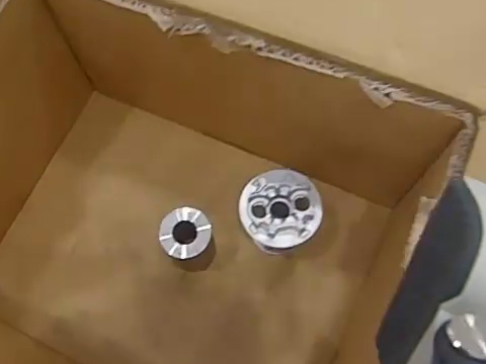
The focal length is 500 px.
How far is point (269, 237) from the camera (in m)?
0.346
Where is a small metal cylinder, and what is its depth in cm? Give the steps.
Location: (183, 232)
Endpoints: (187, 206), (187, 269)
Size in pixels = 269 − 206 = 63 px
True size ≈ 4.4 cm
Distance from the camera = focal length × true size / size in pixels = 500 × 4.4 / 63 = 34.9 cm
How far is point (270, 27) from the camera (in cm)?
28.1
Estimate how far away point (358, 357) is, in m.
0.293
